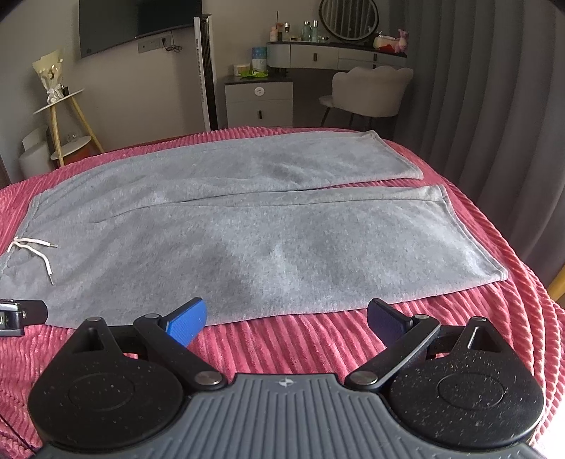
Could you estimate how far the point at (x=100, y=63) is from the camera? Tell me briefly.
1272mm from the camera.

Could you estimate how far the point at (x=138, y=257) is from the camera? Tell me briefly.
338mm from the camera.

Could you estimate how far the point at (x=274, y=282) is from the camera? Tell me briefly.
324mm from the camera.

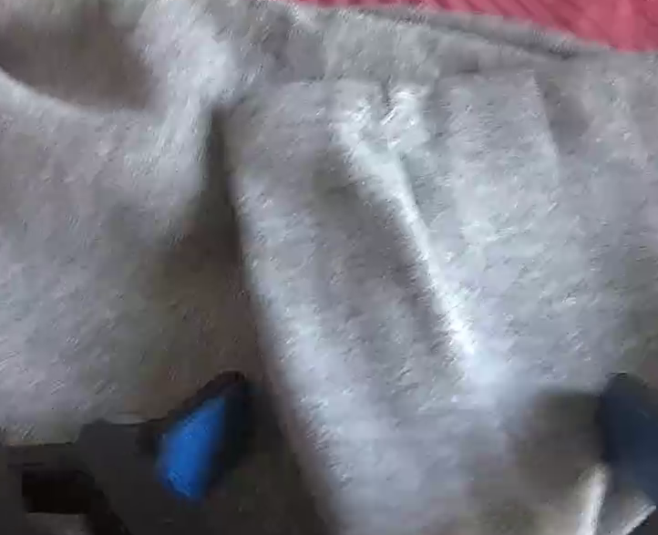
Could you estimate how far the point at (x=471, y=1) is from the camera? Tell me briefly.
294mm from the camera.

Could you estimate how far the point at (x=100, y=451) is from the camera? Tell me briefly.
88mm from the camera.

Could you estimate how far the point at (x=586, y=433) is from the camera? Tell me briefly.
115mm from the camera.

